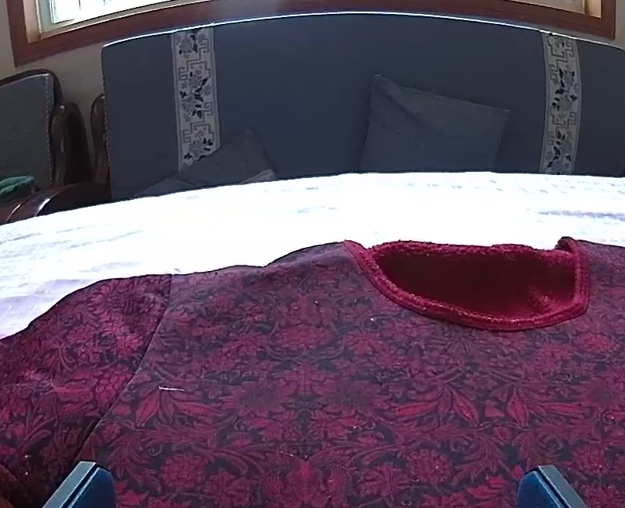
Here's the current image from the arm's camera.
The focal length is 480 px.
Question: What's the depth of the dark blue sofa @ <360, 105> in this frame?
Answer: Maybe 49 inches.

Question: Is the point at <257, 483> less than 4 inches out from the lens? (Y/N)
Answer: N

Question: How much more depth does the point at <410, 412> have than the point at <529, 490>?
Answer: Estimated 4 inches.

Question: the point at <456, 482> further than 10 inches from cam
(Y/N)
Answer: N

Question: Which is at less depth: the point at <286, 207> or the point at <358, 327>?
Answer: Should be the point at <358, 327>.

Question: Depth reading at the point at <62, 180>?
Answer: Around 51 inches.

